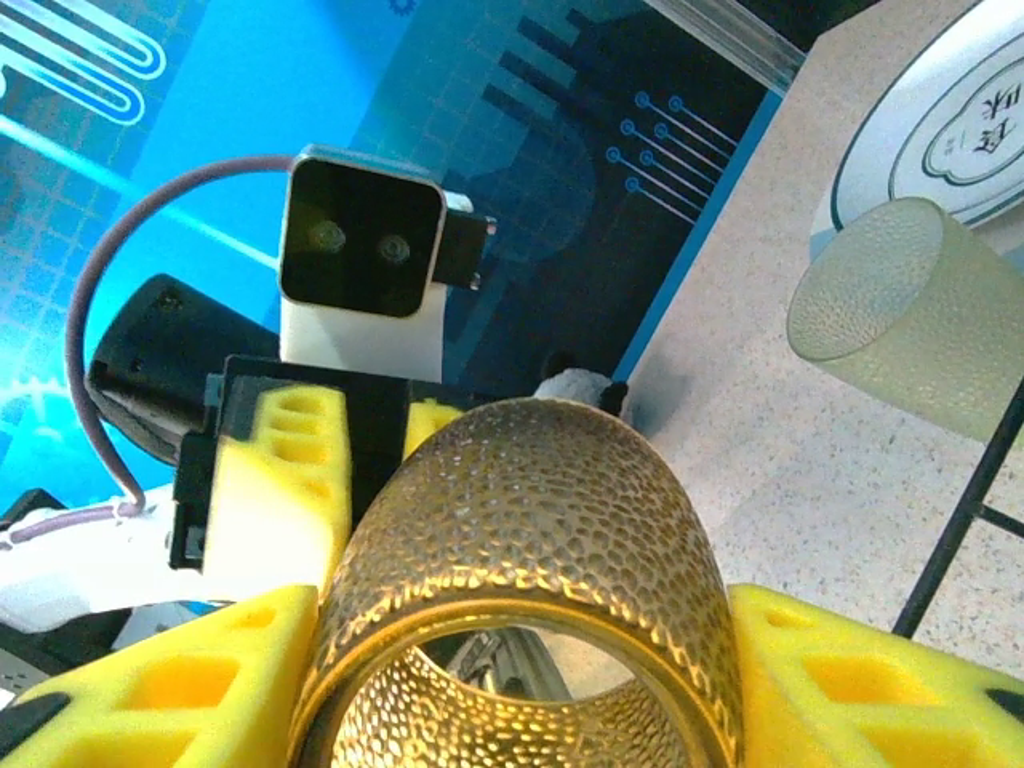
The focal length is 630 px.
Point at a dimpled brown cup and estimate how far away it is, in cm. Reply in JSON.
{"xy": [535, 516], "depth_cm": 7.8}
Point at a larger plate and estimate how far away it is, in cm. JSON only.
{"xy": [940, 140], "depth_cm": 39.6}
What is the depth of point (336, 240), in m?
0.176
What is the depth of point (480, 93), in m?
0.730
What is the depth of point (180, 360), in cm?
23.4
